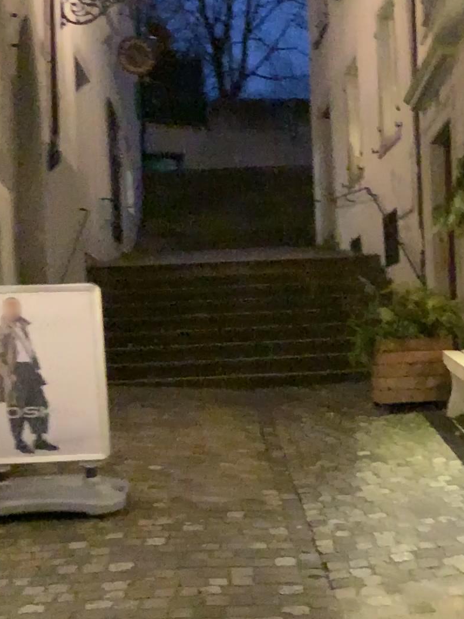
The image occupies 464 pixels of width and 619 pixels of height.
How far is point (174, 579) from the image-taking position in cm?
359

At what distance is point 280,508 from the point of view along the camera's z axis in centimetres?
457

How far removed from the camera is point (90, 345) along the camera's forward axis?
15.4 ft

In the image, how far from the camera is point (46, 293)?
4650 mm

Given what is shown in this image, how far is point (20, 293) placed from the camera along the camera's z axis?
183 inches

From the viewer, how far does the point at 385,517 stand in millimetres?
4281
